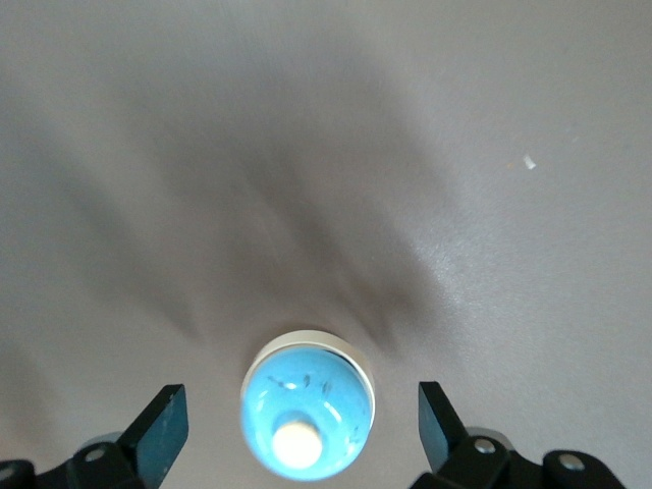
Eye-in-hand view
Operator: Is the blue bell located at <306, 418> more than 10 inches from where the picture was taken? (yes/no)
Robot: no
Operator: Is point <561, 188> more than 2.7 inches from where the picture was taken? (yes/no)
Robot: yes
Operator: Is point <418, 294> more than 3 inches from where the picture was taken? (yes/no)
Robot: yes
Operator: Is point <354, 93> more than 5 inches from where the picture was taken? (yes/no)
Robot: yes
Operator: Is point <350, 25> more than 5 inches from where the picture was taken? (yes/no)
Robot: yes
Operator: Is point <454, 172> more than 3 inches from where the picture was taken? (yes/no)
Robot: yes
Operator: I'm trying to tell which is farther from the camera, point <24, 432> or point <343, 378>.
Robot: point <24, 432>
